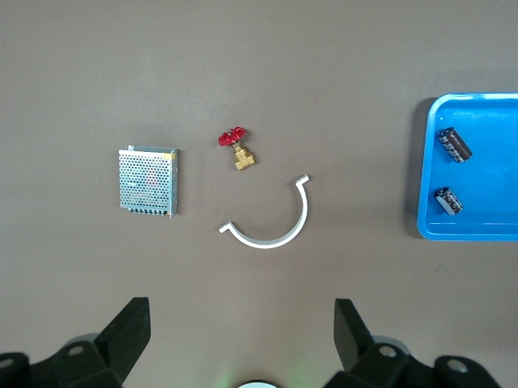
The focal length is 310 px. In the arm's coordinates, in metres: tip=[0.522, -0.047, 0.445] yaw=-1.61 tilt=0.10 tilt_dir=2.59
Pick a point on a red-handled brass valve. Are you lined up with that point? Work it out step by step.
Red-handled brass valve: at (244, 158)
Where the gripper would land: (267, 189)
Gap right in the picture ≈ -0.041 m
Gap up in the picture ≈ 0.061 m
Picture right, in the arm's axes = (cos(yaw), sin(yaw)) = (cos(-1.61), sin(-1.61)) = (-0.039, -0.999)
Picture up, in the arm's axes = (-sin(yaw), cos(yaw)) = (0.999, -0.039)
Move = gap right × picture right + gap up × picture up = -0.041 × (-0.039, -0.999) + 0.061 × (0.999, -0.039) = (0.063, 0.039) m
Target = tip + move = (0.522, -0.047) + (0.063, 0.039) = (0.585, -0.008) m
Distance to move = √(0.063² + 0.039²) = 0.074 m
Lined up (within 0.02 m)? 0.074 ≥ 0.02, so no
